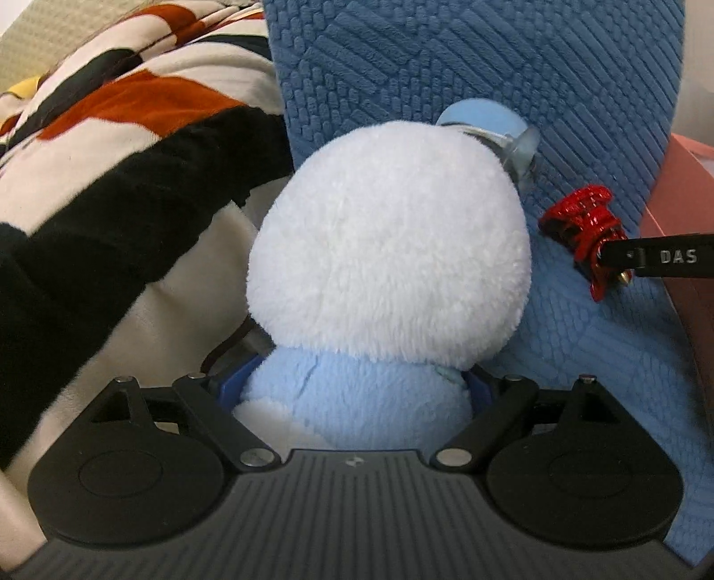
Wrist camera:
which nearer the fuzzy blanket at pixel (111, 147) or pixel (182, 515) ... pixel (182, 515)
pixel (389, 311)-pixel (202, 112) closer to camera ... pixel (389, 311)
range to pixel (77, 276) ... 13.3 centimeters
